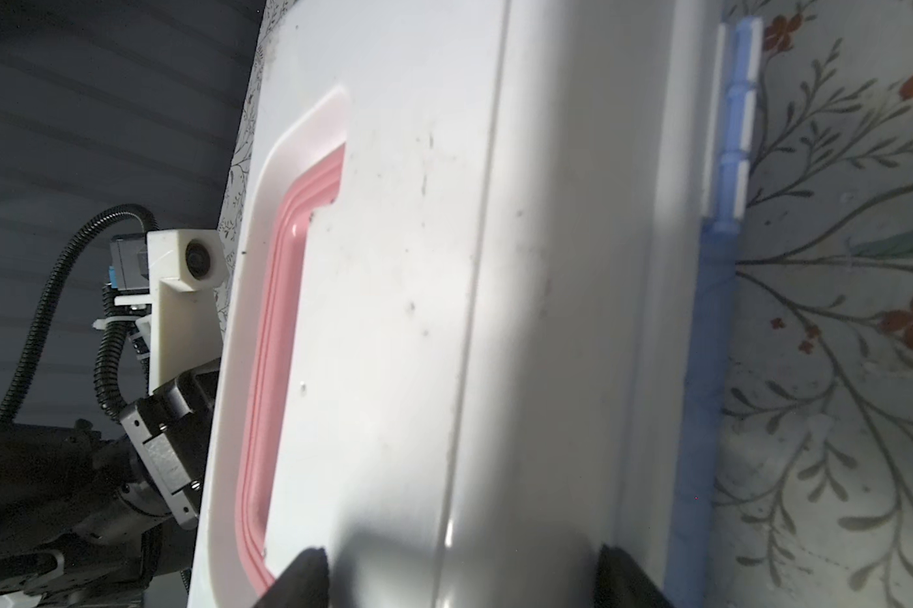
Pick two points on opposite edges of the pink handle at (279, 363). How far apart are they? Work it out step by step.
True size ≈ 12.4 cm
Edges: (245, 570), (313, 166)
Apparent size = √((313 − 245)² + (570 − 166)²) = 410 px
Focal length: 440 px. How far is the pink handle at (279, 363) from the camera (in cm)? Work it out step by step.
Depth = focal length × true size ÷ apparent size = 440 × 12.4 ÷ 410 = 13.3 cm
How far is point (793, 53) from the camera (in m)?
0.156
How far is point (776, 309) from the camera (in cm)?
15.1
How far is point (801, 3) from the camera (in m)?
0.156
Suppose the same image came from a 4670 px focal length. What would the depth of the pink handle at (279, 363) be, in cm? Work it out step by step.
Depth = focal length × true size ÷ apparent size = 4670 × 12.4 ÷ 410 = 141.2 cm
